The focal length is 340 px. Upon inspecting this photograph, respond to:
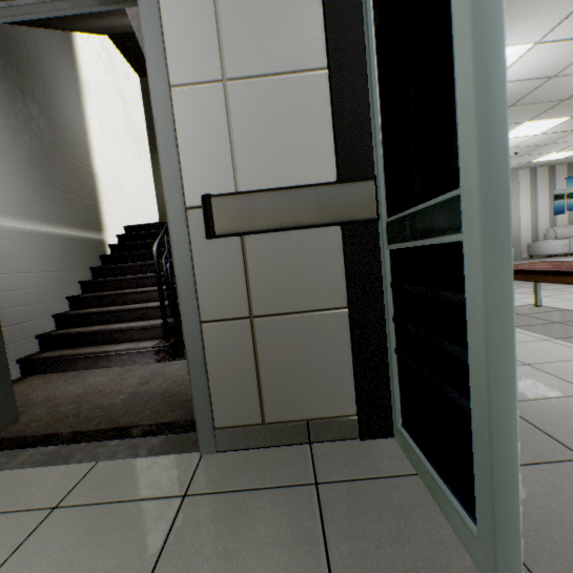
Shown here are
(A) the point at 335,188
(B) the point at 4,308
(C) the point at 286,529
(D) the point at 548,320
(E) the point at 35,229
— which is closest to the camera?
(C) the point at 286,529

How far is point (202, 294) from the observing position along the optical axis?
1.49 m

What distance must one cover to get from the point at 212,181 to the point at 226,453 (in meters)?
1.22

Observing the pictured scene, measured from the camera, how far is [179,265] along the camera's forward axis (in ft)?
4.77

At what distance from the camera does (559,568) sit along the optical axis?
0.84m

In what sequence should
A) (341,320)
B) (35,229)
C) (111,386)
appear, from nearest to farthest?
(341,320) → (111,386) → (35,229)

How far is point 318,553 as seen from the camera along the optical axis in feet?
3.08

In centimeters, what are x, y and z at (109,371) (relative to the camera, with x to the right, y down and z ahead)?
(-165, 79, 307)

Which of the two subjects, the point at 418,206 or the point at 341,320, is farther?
the point at 341,320

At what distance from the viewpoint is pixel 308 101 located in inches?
56.7

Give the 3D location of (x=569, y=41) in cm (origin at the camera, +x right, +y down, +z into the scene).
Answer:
(367, -318, 457)

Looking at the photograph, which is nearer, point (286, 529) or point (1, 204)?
point (286, 529)

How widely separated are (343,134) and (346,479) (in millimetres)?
1369

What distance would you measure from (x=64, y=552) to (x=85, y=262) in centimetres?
423

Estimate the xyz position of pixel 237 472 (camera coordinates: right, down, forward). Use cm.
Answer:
(-20, 77, 135)

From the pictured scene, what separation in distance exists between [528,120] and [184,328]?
29.4 feet

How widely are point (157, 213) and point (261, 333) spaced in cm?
685

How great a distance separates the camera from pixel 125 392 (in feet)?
8.04

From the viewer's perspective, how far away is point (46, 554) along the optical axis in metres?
1.02

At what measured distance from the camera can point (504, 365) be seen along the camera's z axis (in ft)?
2.44

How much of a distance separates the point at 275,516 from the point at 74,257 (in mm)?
4345

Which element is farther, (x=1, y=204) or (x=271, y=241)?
(x=1, y=204)

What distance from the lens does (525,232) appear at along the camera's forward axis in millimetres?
12688
